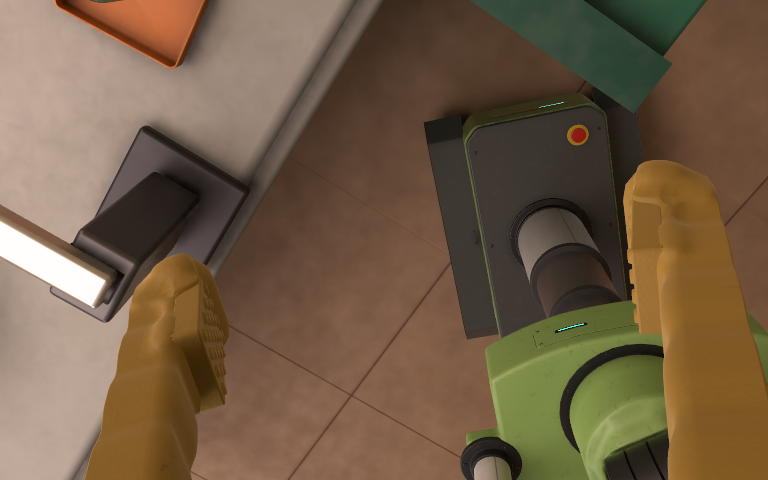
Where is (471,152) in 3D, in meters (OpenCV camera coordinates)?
(0.202, -0.202, 1.659)

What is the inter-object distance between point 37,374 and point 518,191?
1072 millimetres

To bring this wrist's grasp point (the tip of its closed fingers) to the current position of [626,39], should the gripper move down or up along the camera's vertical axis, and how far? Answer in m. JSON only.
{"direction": "up", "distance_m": 0.270}

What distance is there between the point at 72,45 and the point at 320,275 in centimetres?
114.3

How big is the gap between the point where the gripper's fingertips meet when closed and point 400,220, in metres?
1.809

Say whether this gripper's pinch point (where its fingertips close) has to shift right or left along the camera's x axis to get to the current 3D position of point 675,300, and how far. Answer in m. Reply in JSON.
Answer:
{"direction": "right", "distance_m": 0.038}

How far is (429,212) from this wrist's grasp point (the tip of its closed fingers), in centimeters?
180.0

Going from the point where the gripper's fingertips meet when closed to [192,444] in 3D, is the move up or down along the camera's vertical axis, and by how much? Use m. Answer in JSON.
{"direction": "down", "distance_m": 0.032}

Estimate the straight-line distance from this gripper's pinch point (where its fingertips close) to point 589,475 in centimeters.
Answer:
84.1

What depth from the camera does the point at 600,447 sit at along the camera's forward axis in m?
0.896

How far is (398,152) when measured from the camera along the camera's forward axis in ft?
6.268

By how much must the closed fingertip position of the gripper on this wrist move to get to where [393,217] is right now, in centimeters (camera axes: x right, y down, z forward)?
(1.8, -6.6, 180.6)

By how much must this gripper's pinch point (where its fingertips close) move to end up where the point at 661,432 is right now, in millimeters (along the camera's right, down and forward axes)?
(326, 228, 691)

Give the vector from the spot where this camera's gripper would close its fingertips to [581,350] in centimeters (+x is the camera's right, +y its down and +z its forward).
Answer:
(26.0, 14.6, 80.0)

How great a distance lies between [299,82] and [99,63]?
284 millimetres

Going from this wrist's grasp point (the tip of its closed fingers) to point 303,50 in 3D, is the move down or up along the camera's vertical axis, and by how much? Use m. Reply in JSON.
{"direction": "up", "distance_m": 0.265}

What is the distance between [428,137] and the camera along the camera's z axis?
69.10 inches

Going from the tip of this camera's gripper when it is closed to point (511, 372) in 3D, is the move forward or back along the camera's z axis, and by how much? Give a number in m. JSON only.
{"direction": "forward", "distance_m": 0.820}

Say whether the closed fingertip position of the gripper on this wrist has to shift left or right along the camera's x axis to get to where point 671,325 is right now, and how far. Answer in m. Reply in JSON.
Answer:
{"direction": "right", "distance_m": 0.036}

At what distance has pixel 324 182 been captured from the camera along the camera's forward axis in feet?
6.407
